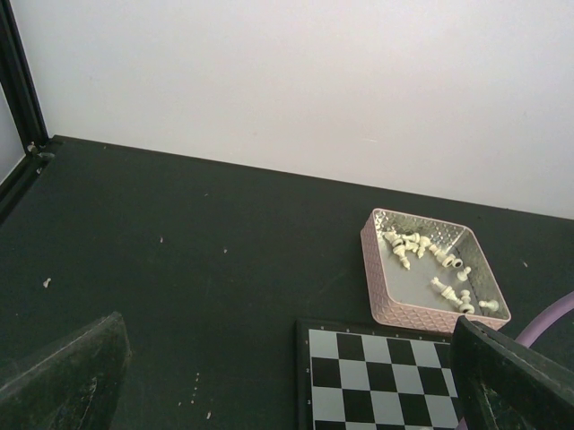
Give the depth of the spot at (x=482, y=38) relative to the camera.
about 51.1 cm
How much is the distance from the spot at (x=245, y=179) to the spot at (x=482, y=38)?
about 42.2 cm
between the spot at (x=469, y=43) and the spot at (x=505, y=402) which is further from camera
the spot at (x=469, y=43)
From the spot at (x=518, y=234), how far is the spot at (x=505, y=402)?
about 71.8 cm
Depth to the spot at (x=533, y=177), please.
about 69.8 cm
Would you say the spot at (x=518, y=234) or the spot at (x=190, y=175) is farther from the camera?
the spot at (x=518, y=234)
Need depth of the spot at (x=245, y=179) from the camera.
about 60.5 cm
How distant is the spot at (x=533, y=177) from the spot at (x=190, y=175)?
about 66.4 cm
